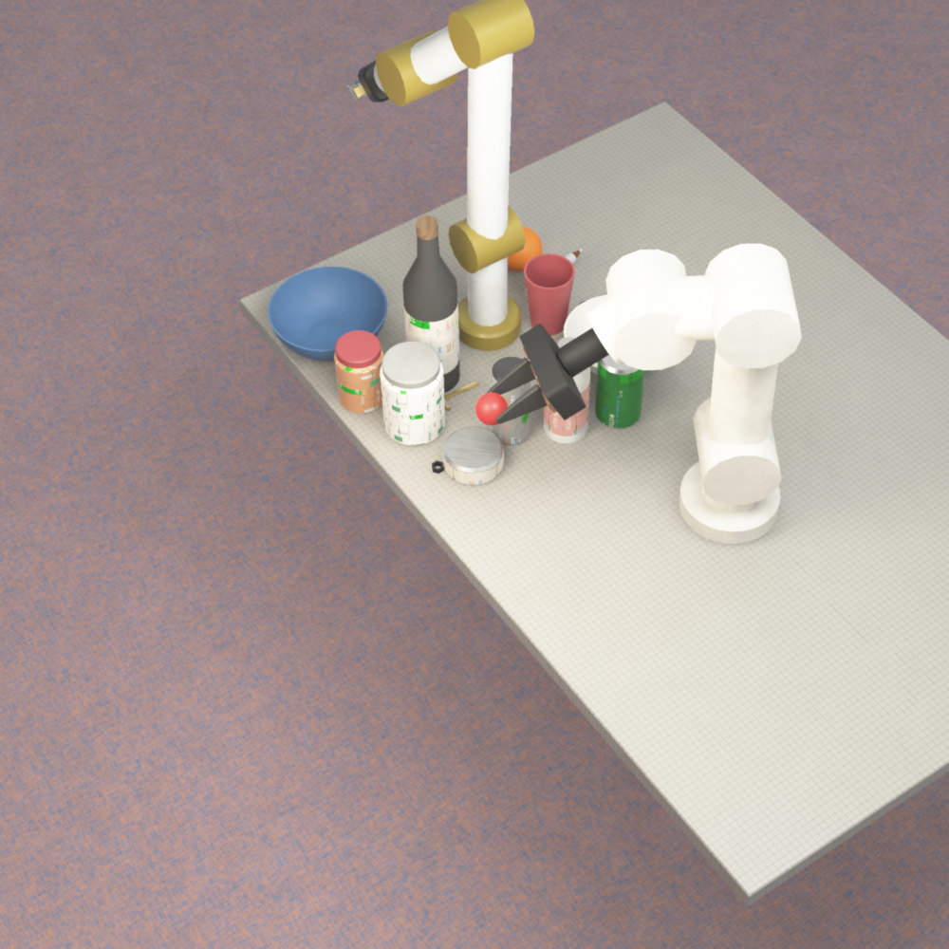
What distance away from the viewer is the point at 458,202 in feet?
9.657

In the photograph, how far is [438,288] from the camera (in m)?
2.527

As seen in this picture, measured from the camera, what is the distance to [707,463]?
2393 millimetres

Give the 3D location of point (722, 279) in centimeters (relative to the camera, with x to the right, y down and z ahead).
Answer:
(29.9, -23.5, 221.8)

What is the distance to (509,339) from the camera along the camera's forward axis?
107.22 inches

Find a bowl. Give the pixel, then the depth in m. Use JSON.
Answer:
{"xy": [325, 309], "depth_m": 2.780}

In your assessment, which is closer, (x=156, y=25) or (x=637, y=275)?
(x=637, y=275)

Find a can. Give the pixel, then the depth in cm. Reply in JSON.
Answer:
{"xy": [618, 394], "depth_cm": 256.9}

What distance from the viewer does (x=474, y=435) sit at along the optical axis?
8.463 feet

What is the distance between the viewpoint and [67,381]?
3641mm

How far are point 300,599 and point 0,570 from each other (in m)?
0.555

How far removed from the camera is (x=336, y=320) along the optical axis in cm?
277.2

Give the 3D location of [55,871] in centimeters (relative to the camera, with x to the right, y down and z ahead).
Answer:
(-67.3, 63.8, 295.2)

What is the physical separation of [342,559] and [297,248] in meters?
0.836

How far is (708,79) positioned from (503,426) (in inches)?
75.03

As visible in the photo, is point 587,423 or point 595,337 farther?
point 587,423

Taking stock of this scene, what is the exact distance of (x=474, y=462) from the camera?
8.356ft

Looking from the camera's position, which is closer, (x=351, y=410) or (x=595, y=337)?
(x=595, y=337)

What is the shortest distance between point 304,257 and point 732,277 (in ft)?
5.888
